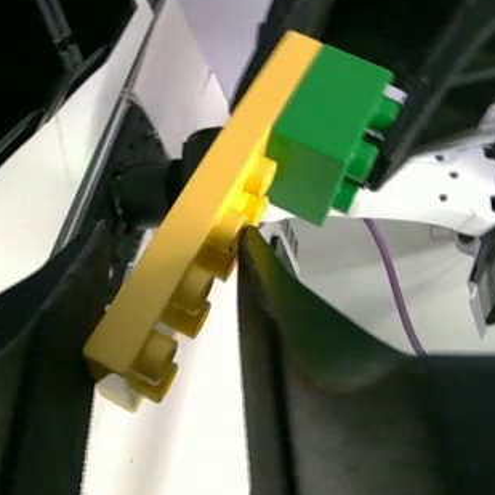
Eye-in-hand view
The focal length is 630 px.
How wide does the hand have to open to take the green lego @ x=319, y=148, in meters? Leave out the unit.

0.025

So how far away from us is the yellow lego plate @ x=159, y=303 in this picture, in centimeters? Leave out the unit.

11.7

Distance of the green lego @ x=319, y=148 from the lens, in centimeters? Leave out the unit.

14.0

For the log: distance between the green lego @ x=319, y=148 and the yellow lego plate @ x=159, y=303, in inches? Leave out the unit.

2.0

